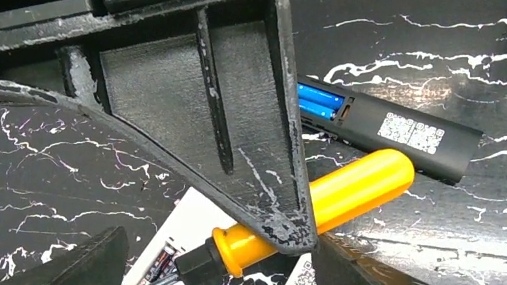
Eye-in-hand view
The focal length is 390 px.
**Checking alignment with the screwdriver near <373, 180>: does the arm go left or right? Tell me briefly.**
That's right.

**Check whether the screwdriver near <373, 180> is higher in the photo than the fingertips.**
Yes.

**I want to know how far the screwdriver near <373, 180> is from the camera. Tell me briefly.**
That's 12.9 cm.

